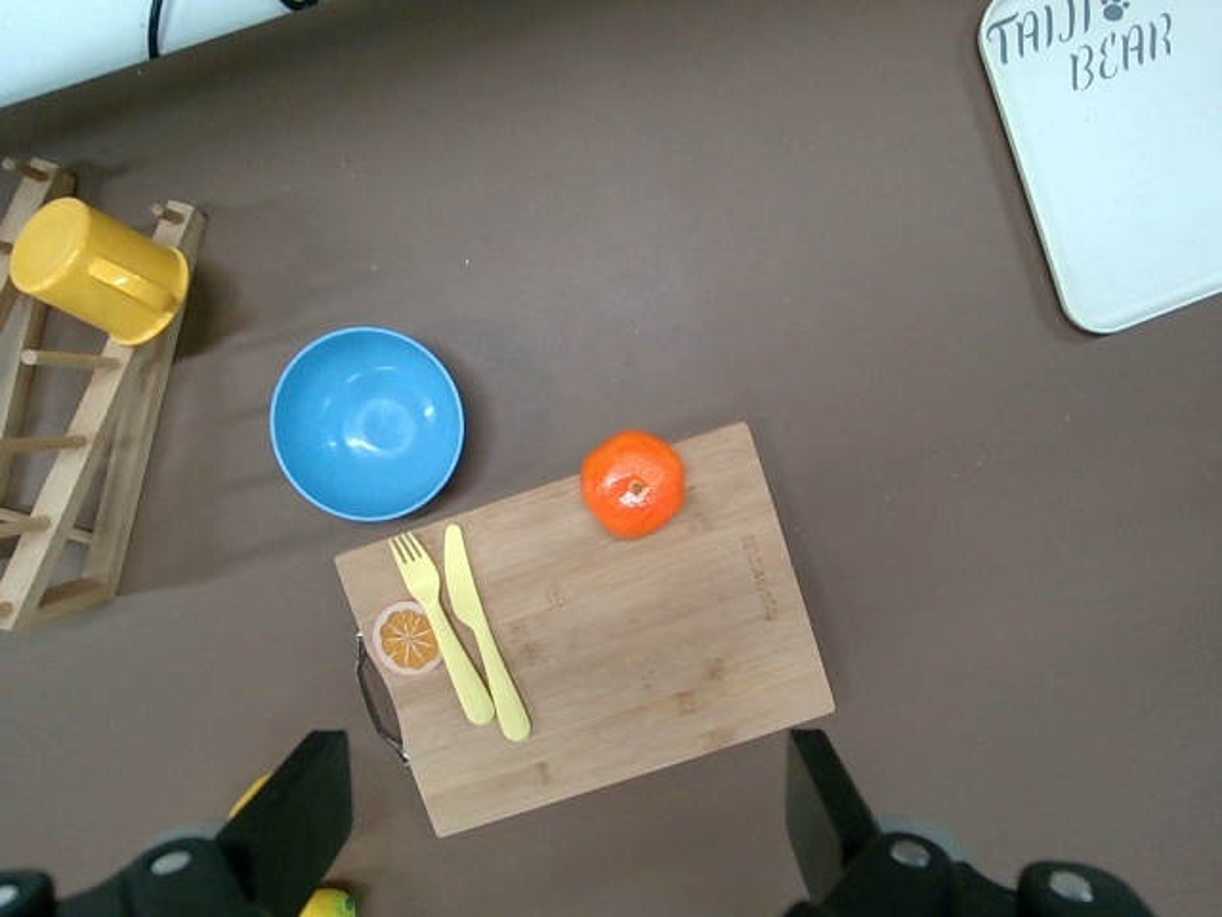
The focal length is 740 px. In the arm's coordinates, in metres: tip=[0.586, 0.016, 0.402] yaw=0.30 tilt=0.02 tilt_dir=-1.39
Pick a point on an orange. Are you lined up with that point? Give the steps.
Orange: at (634, 478)
Going straight down, the gripper lands at: (603, 505)
Gap right in the image: about 0.020 m
Gap up in the image: about 0.019 m
Image right, in the arm's axes = (cos(yaw), sin(yaw)) = (cos(0.30), sin(0.30)) = (0.955, 0.296)
Image up, in the arm's axes = (-sin(yaw), cos(yaw)) = (-0.296, 0.955)
Move = gap right * image right + gap up * image up = 0.020 * (0.955, 0.296) + 0.019 * (-0.296, 0.955) = (0.013, 0.024) m
Goal = tip + move = (0.586, 0.016) + (0.013, 0.024) = (0.599, 0.040) m
Length of the move = sqrt(0.013^2 + 0.024^2) = 0.027 m
Lined up (within 0.02 m)? 0.027 >= 0.02, so no
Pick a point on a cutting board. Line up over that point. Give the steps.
Cutting board: at (659, 650)
Going straight down, the gripper lands at: (603, 505)
Gap right in the image: about 0.039 m
Gap up in the image: about -0.120 m
Image right, in the arm's axes = (cos(yaw), sin(yaw)) = (cos(0.30), sin(0.30)) = (0.955, 0.296)
Image up, in the arm's axes = (-sin(yaw), cos(yaw)) = (-0.296, 0.955)
Move = gap right * image right + gap up * image up = 0.039 * (0.955, 0.296) + (-0.120) * (-0.296, 0.955) = (0.073, -0.103) m
Goal = tip + move = (0.586, 0.016) + (0.073, -0.103) = (0.659, -0.087) m
Length of the move = sqrt(0.073^2 + (-0.103)^2) = 0.126 m
Already lined up (within 0.02 m)? 0.126 >= 0.02, so no
